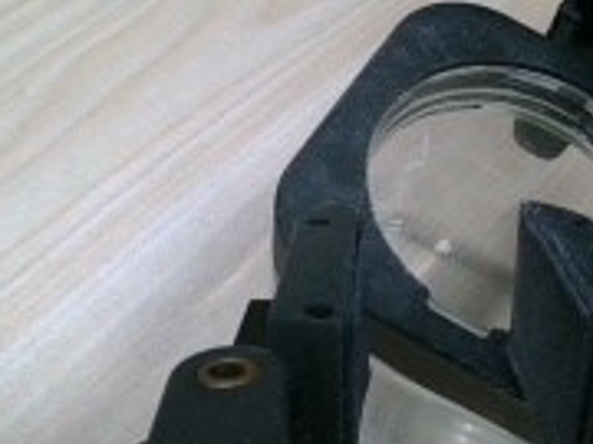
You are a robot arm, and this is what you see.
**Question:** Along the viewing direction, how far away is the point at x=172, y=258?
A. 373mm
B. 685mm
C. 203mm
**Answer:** C. 203mm

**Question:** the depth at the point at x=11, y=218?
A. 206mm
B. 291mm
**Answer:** A. 206mm

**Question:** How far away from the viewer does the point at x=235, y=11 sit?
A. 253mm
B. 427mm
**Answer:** A. 253mm

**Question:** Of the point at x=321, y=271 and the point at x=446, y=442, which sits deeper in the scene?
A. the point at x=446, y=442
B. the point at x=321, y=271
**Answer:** A. the point at x=446, y=442

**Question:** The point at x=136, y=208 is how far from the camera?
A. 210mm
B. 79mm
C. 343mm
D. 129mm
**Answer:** A. 210mm

